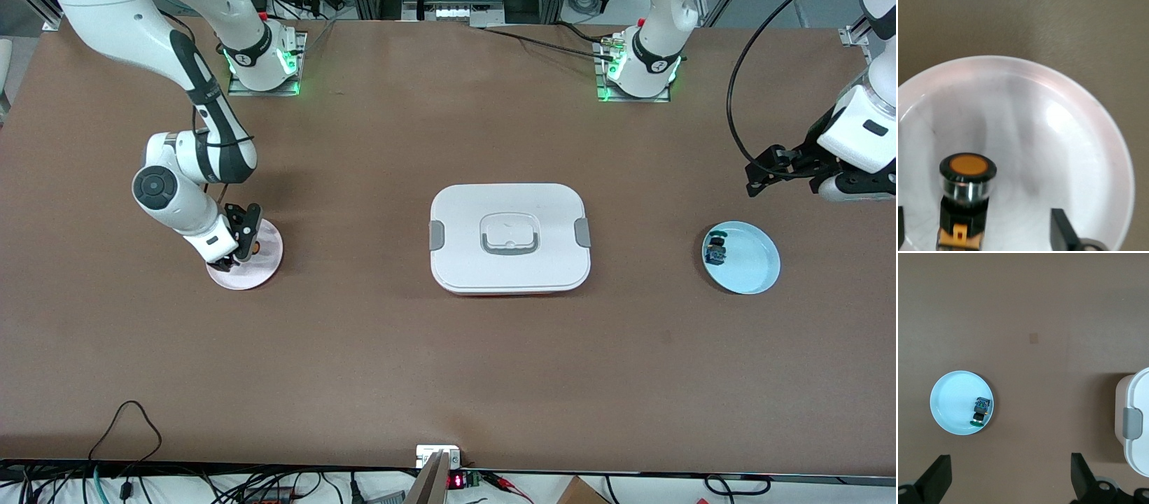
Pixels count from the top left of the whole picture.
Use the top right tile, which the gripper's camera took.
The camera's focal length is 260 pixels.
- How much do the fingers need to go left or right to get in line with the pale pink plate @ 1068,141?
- 5.7 centimetres right to line up with the pale pink plate @ 1068,141.
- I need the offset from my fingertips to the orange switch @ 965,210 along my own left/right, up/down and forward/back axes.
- That's 0.7 centimetres left, 1.0 centimetres up and 1.4 centimetres back.
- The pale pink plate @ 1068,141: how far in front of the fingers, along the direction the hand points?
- Close to 0.8 centimetres.
